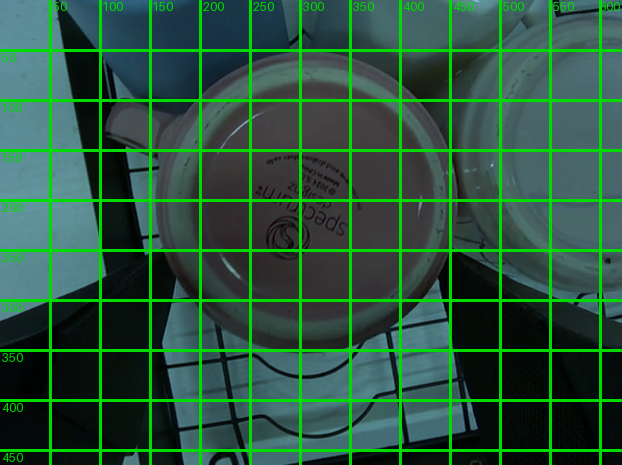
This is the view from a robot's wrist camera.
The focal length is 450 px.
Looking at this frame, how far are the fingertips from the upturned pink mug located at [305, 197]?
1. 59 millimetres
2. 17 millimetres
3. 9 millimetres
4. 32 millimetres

4

